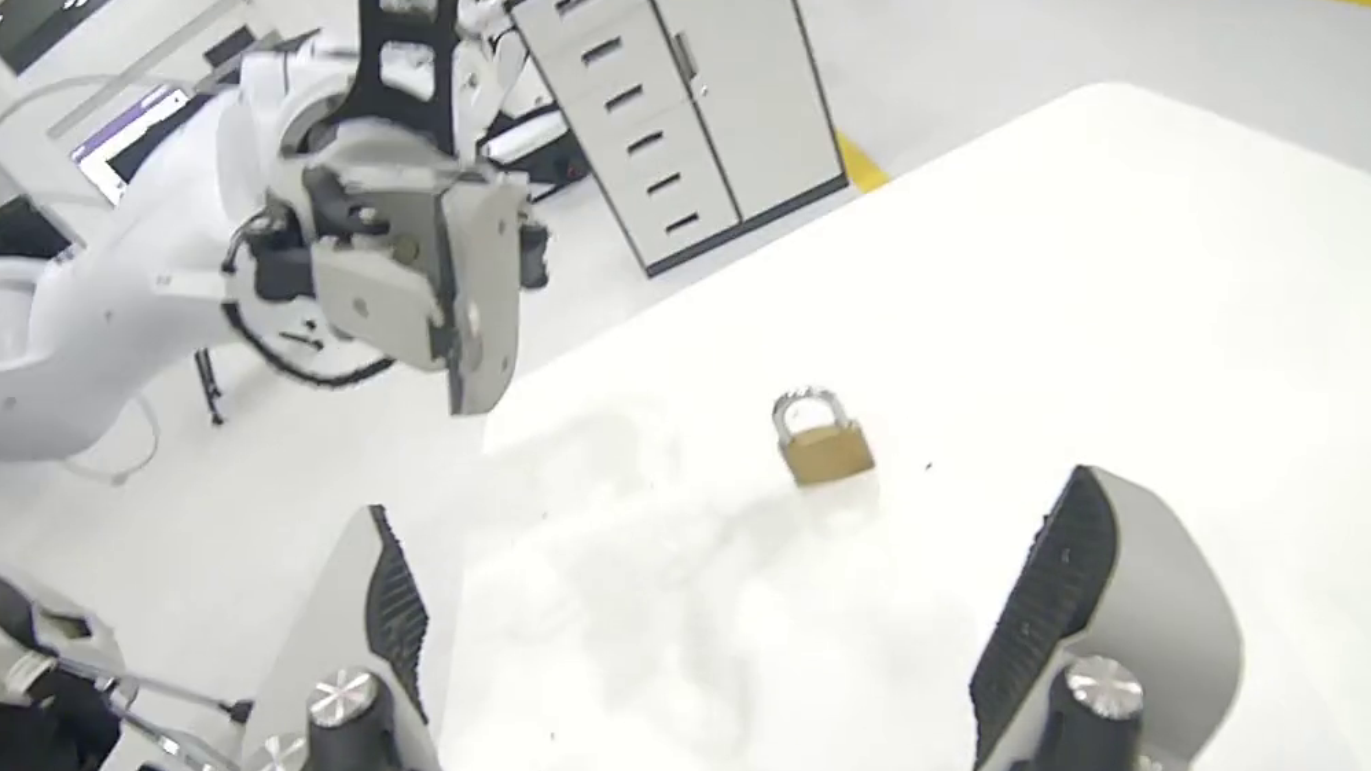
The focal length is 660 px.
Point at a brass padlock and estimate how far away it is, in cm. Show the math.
Position in the image: (826, 439)
Edges: (778, 449), (857, 421)
Apparent size = √((857 − 778)² + (449 − 421)²) = 84 px
Physical size ≈ 4.3 cm
Distance from the camera = focal length × physical size / apparent size = 660 × 4.3 / 84 = 33.8 cm
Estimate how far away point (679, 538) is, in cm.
38.7
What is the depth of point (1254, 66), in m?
1.584
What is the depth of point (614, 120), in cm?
188.4
